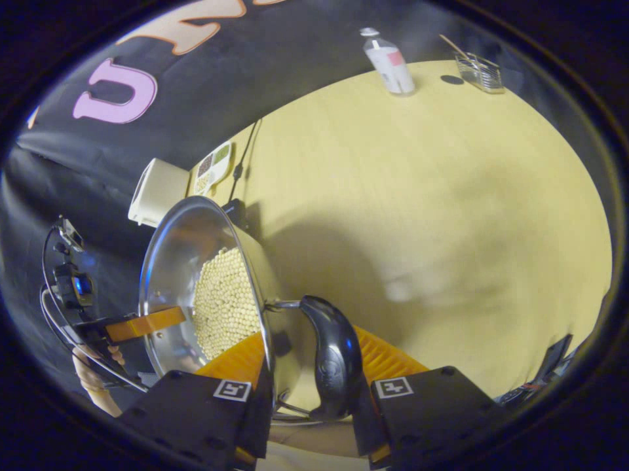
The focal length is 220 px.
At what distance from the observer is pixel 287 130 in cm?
25.6

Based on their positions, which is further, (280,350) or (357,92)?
(357,92)

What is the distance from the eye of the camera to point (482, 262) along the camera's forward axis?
0.115 meters

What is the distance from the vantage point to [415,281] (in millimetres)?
138

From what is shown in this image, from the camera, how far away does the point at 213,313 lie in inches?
8.67

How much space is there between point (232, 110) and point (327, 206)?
15.16 inches

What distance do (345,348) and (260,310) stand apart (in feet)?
0.147

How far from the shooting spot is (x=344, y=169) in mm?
194

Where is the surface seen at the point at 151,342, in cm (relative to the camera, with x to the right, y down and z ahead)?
(-23.5, 17.4, 19.6)

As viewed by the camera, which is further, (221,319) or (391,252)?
(221,319)

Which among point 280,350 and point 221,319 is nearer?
point 280,350

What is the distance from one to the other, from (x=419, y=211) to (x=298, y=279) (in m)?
0.124

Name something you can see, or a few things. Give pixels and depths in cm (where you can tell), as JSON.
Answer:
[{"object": "pot", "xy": [183, 261], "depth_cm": 24.9}, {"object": "bottle", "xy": [389, 62]}]

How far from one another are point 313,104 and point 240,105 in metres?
0.220

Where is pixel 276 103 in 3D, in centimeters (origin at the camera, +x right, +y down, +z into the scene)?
(-7.1, -29.5, 33.3)

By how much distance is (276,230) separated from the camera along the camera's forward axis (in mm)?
217

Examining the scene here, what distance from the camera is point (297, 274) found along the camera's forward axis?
0.625 ft

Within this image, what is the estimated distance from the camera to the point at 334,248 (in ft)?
0.586
